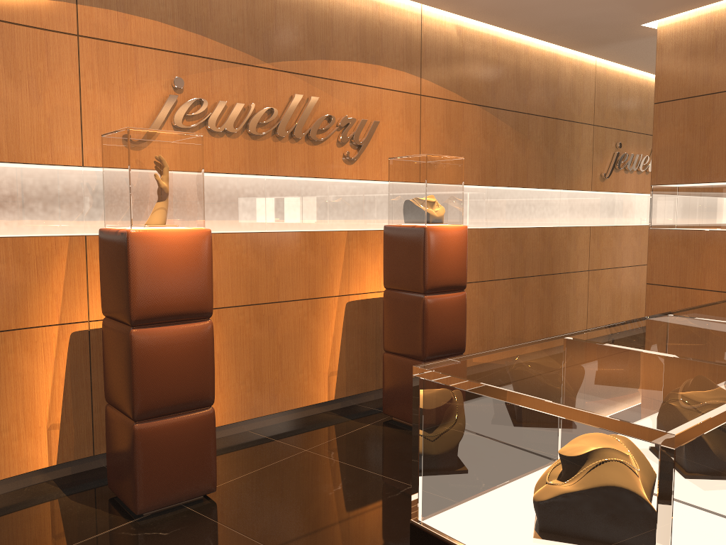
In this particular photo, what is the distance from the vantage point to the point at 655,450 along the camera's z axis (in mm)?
1032

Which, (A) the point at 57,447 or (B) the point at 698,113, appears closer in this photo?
(A) the point at 57,447

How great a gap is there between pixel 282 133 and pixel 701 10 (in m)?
3.77

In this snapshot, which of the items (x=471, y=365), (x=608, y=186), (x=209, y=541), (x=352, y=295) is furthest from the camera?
(x=608, y=186)

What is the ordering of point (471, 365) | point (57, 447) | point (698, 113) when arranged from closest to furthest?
1. point (471, 365)
2. point (57, 447)
3. point (698, 113)

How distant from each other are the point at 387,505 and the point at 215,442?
101 cm

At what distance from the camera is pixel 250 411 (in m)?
4.54

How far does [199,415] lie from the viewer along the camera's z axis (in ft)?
11.2

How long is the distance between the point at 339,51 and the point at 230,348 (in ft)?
7.82

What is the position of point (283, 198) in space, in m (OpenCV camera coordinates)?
(-0.58, -0.54, 4.60)

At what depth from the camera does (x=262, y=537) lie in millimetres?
3079

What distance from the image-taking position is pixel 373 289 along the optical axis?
521 centimetres

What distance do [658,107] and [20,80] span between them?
16.9 ft

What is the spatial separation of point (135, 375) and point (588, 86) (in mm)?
5941

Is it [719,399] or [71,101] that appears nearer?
[719,399]

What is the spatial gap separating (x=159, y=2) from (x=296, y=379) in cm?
274

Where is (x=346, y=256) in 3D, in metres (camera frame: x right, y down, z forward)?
(-0.13, -0.13, 5.00)

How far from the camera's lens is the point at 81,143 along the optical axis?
368 cm

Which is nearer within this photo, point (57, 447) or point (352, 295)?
point (57, 447)

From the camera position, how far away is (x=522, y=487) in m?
1.24

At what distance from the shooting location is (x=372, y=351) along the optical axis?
5.25 m

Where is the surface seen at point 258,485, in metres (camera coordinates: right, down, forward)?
(-0.61, 1.24, 3.68)

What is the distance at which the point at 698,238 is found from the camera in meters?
5.47
